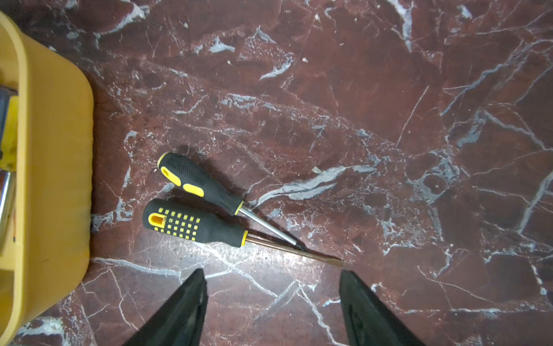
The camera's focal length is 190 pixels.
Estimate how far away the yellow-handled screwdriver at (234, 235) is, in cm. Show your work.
Physical size ≈ 19.1 cm
Edges: (144, 211), (343, 265)
Apparent size = √((343 - 144)² + (265 - 211)²) = 206 px
Distance = focal length × physical size / apparent size = 190 × 19.1 / 206 = 17.6 cm
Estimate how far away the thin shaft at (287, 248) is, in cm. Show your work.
Physical size ≈ 9.8 cm
Edges: (246, 237), (344, 264)
Apparent size = √((344 - 246)² + (264 - 237)²) = 102 px
Distance = focal length × physical size / apparent size = 190 × 9.8 / 102 = 18.3 cm
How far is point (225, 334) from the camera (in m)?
0.196
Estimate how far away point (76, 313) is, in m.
0.204
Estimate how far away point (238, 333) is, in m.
0.196
